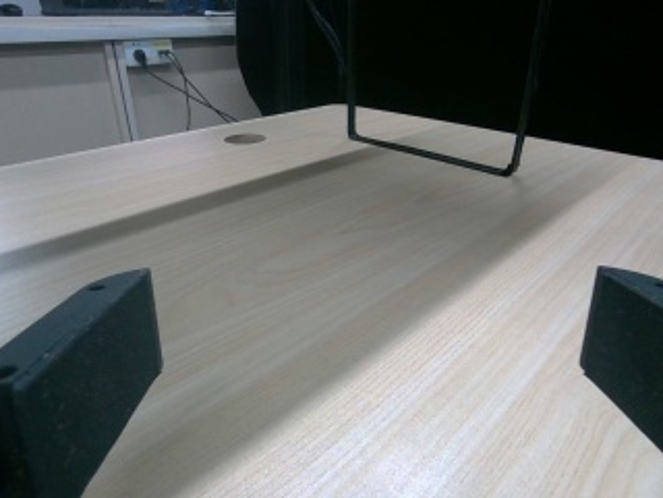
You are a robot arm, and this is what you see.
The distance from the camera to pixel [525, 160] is 19.9 in.
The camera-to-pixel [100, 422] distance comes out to 2.9 in.
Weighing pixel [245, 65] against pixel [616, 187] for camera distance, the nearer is pixel [616, 187].
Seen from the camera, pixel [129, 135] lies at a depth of 63.1 in.
